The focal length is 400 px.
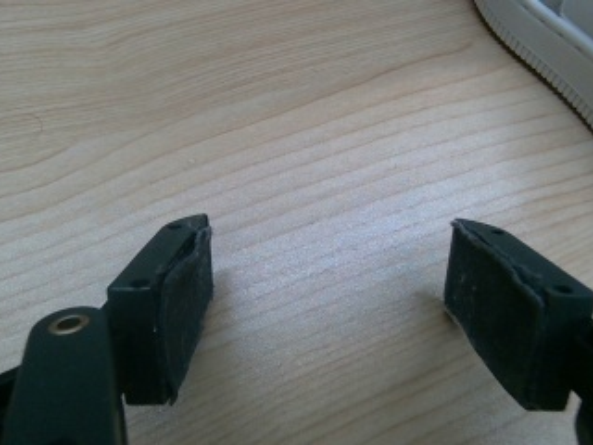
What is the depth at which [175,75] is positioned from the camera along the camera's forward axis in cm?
15.0

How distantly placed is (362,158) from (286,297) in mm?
54

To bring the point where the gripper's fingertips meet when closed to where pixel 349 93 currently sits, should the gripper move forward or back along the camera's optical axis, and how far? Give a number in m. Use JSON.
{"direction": "forward", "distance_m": 0.034}

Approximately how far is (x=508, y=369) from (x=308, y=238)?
6.1 cm

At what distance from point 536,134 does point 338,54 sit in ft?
0.256

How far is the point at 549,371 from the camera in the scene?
0.065 metres

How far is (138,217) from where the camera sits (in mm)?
118

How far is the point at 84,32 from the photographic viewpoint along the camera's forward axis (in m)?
0.161

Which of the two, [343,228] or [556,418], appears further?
[343,228]

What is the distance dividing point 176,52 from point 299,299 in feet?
0.361

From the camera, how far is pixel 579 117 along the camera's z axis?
5.70 inches

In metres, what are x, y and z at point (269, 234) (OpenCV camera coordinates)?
(-0.008, 0.004, 0.117)

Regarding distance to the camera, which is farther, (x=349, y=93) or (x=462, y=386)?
(x=349, y=93)

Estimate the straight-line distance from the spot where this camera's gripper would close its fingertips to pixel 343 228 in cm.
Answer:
1.0

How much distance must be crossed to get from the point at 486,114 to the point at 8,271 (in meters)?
0.160

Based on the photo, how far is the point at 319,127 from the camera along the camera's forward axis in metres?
0.139

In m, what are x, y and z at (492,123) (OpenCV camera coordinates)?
(0.069, -0.035, 0.142)

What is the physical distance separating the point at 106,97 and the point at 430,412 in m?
0.142

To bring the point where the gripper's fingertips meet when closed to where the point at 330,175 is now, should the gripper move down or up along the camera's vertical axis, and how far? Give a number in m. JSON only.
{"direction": "up", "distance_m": 0.023}

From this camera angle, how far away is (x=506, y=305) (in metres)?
0.072

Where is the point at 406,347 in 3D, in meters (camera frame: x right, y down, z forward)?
(0.028, 0.032, 0.102)

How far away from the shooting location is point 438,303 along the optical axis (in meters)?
0.109

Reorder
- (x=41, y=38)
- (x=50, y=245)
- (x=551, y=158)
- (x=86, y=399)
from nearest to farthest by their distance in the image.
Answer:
(x=86, y=399), (x=50, y=245), (x=551, y=158), (x=41, y=38)

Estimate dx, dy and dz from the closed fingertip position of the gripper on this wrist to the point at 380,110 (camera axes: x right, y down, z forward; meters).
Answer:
(0.022, -0.047, 0.030)

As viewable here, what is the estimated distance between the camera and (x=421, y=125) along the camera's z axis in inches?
5.53

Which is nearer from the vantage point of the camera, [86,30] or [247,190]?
[247,190]

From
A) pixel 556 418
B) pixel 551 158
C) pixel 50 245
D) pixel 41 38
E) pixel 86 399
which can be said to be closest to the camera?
pixel 86 399
